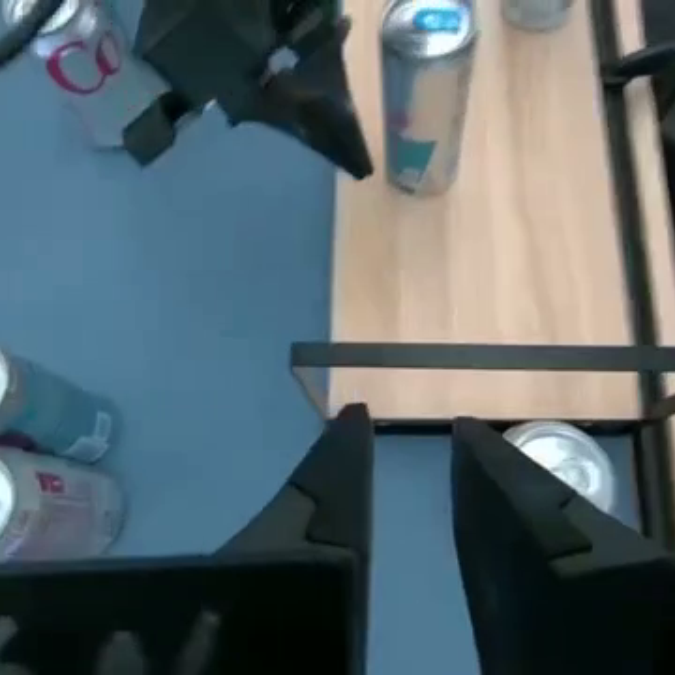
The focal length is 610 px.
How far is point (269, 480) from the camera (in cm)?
41.6
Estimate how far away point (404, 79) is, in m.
0.335
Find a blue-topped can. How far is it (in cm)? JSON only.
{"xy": [422, 94], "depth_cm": 34.1}
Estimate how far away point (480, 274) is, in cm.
41.2
